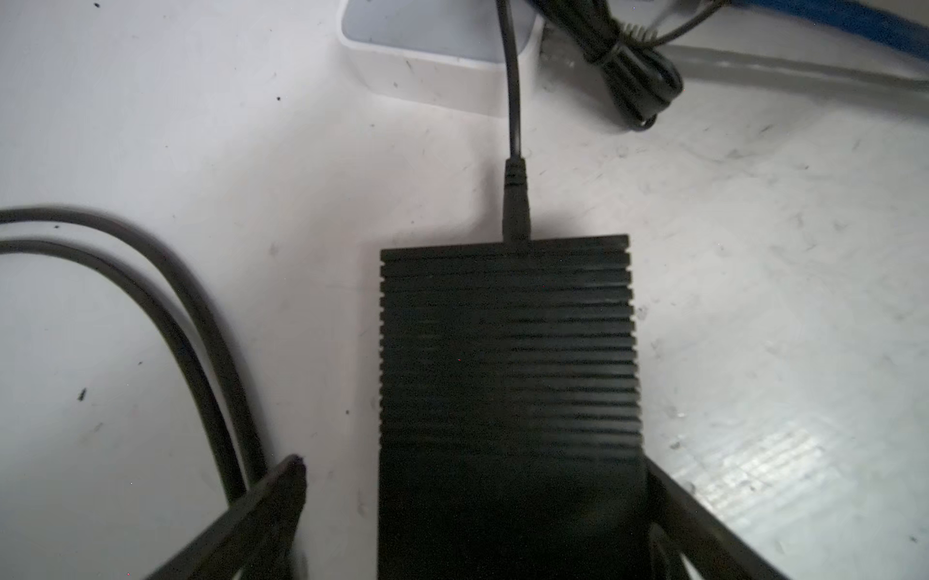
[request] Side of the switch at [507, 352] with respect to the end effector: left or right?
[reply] Going by the photo, right.
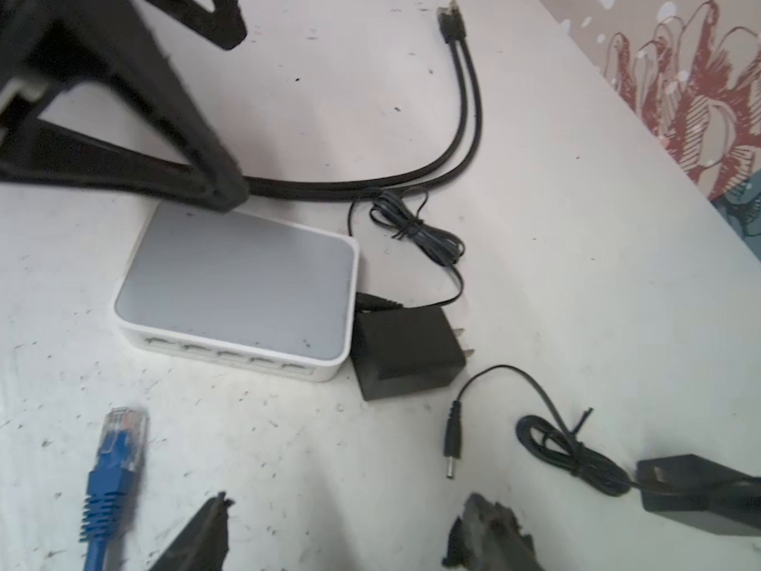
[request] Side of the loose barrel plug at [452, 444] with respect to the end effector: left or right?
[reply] Going by the photo, right.
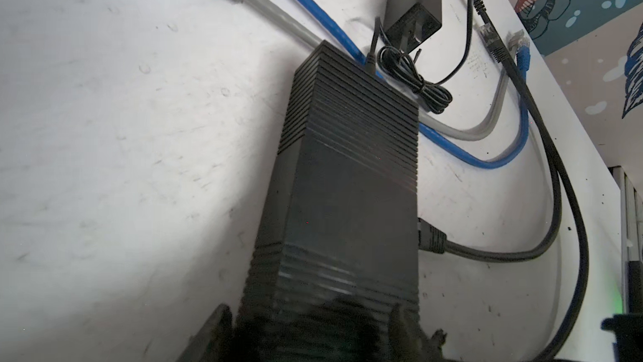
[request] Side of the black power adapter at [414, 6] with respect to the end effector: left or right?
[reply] Going by the photo, right.
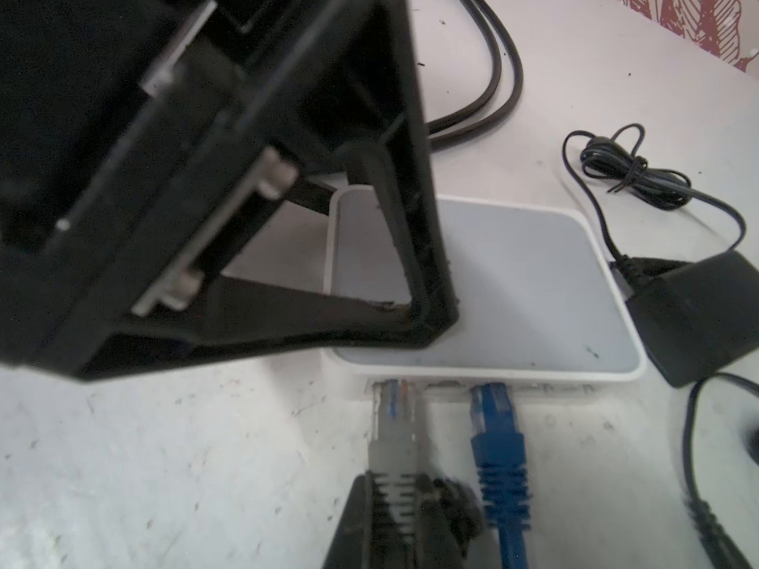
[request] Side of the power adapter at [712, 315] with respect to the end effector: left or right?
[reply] Going by the photo, right.
